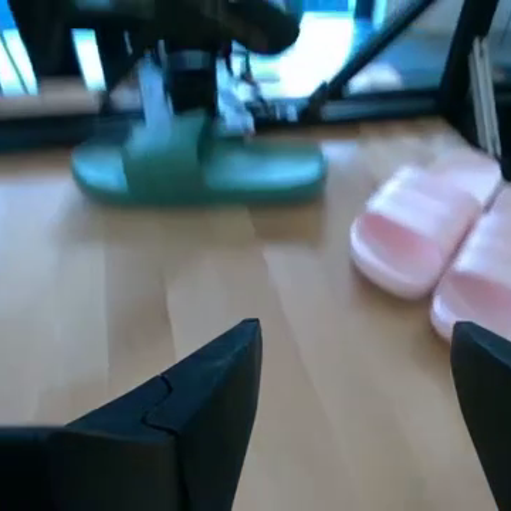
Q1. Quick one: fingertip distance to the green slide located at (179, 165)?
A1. 38.8 centimetres

